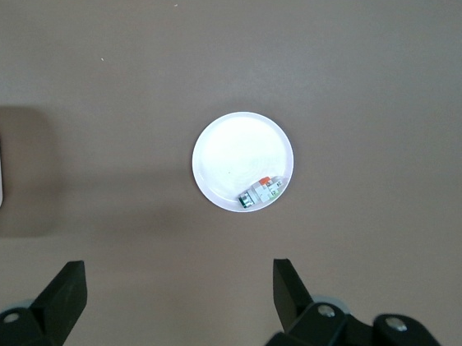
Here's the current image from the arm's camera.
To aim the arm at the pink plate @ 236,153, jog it 0.081 metres to the right and 0.003 metres up.
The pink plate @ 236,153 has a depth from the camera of 0.597 metres.
